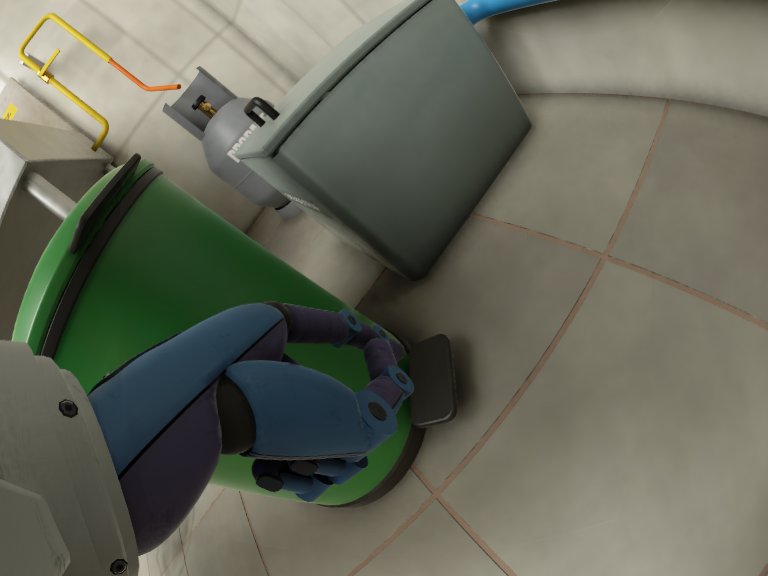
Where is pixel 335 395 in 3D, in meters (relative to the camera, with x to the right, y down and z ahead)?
(-0.015, 0.032, 0.099)

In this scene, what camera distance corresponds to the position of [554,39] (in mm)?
381

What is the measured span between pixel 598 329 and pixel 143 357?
337mm

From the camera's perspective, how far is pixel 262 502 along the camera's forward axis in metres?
0.445

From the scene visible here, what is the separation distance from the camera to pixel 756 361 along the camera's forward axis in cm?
15.4

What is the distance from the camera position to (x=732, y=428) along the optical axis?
14.9cm

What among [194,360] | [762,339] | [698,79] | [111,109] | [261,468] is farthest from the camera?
[111,109]

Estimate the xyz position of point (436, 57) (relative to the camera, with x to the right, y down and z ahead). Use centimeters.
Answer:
(6.6, -28.8, 35.6)

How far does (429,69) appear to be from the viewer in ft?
1.175

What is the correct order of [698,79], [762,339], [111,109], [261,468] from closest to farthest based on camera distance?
[261,468], [762,339], [698,79], [111,109]

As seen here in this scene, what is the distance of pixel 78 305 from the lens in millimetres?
138

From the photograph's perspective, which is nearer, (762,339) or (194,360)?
(194,360)

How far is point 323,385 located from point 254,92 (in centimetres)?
131.5

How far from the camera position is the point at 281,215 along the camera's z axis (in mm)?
1055

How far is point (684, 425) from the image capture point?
7.17 inches

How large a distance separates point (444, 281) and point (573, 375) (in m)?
0.215

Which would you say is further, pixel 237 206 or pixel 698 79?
pixel 237 206

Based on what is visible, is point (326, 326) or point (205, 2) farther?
point (205, 2)

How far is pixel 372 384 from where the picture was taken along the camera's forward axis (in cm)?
14.3

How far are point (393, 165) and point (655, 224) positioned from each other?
306 mm

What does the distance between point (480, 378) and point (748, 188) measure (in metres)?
0.378

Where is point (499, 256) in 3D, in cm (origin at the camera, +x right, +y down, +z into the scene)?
(14.3, -3.9, 40.4)

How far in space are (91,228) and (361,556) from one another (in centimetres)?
39.9
